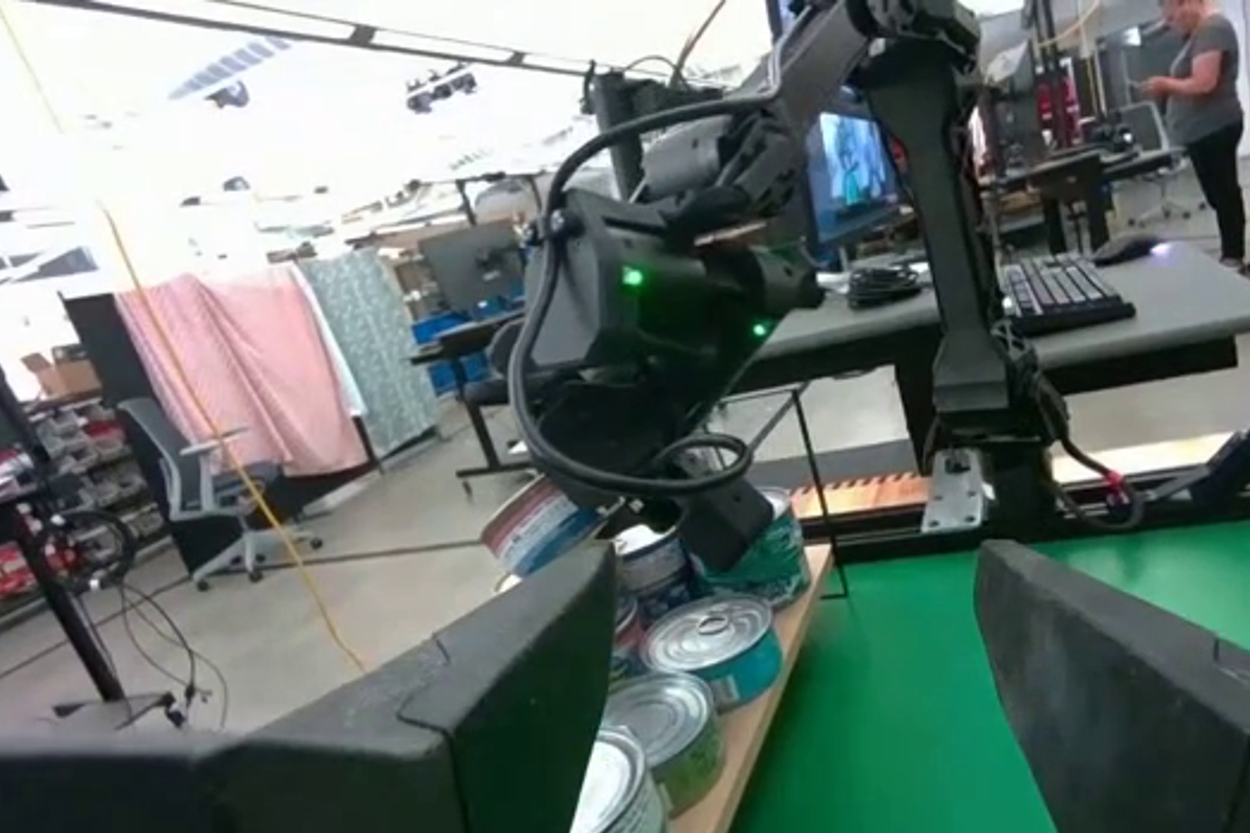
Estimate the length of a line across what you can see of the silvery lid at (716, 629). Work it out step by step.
Physical size: about 8.1 cm
Edges: (644, 653), (769, 612)
Size in the image = sqrt((769 - 644)^2 + (653 - 612)^2) = 132 px
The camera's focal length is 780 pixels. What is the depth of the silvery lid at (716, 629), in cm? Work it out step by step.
Distance = focal length * physical size / size in the image = 780 * 8.1 / 132 = 47.9 cm
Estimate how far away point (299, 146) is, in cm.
507.3
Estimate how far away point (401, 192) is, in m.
5.195
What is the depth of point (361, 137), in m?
5.132
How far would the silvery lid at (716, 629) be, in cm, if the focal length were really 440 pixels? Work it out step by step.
Distance = focal length * physical size / size in the image = 440 * 8.1 / 132 = 27.0 cm
